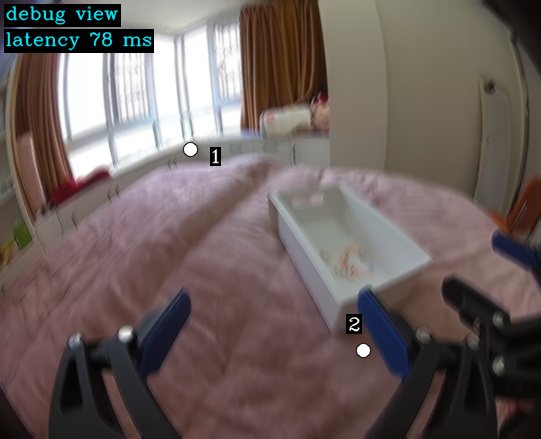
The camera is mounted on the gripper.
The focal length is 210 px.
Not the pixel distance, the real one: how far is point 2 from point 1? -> Estimated: 226.4 cm.
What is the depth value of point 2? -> Roughly 23.8 cm.
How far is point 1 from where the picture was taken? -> The camera is 196.4 cm from point 1.
